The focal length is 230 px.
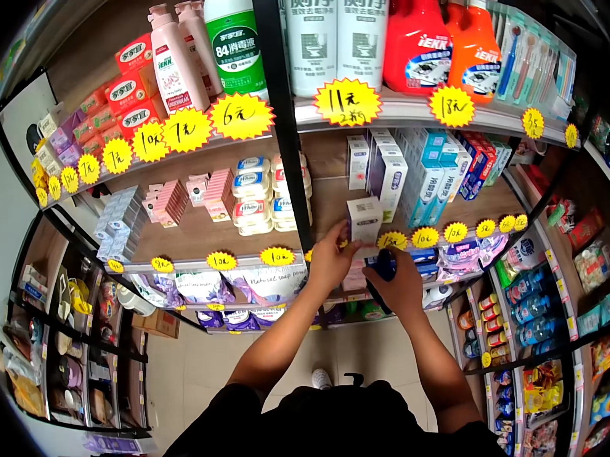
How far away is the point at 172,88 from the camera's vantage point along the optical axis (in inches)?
11.42

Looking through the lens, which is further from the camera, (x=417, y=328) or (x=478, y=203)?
(x=478, y=203)

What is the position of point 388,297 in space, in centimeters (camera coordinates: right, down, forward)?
(15.5, 12.9, 40.4)

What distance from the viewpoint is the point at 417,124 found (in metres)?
0.447

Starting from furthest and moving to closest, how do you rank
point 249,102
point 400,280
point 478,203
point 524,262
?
1. point 524,262
2. point 478,203
3. point 400,280
4. point 249,102

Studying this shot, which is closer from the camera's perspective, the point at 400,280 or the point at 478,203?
the point at 400,280

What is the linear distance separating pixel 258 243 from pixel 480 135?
86.1cm

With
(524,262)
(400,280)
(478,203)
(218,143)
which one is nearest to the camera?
(218,143)

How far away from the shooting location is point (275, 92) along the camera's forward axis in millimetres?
282

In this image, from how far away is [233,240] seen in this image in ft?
2.337

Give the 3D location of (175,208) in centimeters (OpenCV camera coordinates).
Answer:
(-48.0, -7.0, 76.4)

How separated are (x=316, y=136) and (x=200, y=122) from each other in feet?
1.525

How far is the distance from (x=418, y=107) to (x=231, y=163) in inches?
25.05

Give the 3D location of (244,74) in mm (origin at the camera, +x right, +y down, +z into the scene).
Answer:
(-87, -211, 264)

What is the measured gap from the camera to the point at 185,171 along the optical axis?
0.782m

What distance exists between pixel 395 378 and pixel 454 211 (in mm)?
1252

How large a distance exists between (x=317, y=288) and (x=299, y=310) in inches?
1.95

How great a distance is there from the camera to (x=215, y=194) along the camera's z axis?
698 mm

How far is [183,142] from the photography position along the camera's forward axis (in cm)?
33.2

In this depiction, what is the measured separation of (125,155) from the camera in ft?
1.090

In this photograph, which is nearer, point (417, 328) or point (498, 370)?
point (417, 328)

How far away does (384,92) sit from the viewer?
1.024 ft

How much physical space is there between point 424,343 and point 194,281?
3.001ft
